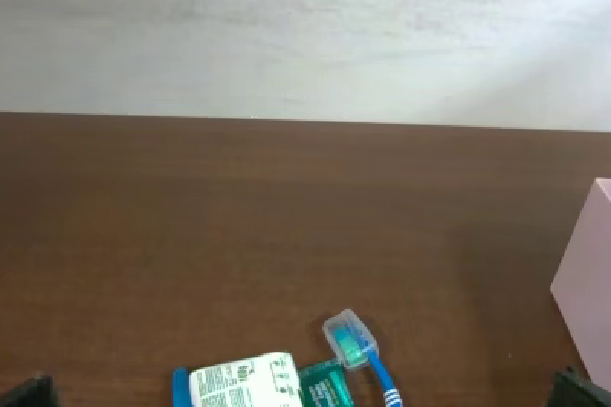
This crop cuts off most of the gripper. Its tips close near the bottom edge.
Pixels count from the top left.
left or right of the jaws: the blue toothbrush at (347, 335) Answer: Right for the blue toothbrush at (347, 335).
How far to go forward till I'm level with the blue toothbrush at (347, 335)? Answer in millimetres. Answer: 172 mm more.
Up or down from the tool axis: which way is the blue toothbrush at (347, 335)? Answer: Move down.
